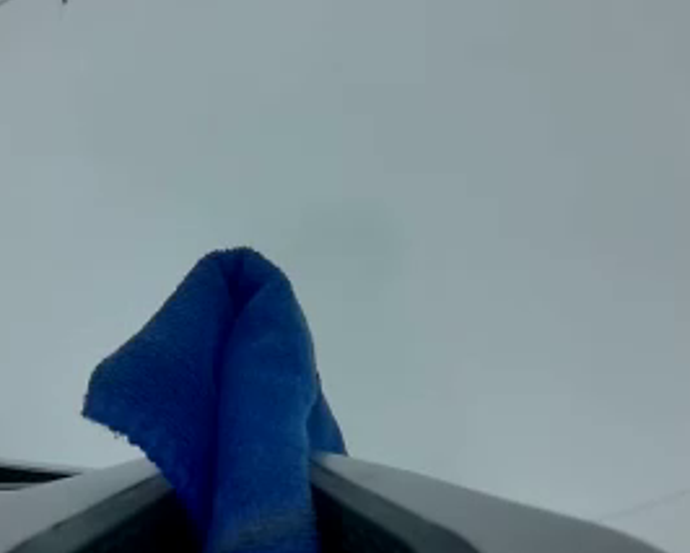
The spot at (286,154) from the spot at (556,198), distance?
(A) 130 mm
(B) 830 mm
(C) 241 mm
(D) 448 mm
D
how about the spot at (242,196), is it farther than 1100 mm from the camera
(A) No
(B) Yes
A
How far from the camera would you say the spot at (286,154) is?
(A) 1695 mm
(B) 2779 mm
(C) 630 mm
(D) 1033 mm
C
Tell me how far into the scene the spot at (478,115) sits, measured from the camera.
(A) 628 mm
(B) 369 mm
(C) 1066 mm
A
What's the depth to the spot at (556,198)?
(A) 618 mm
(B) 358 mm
A
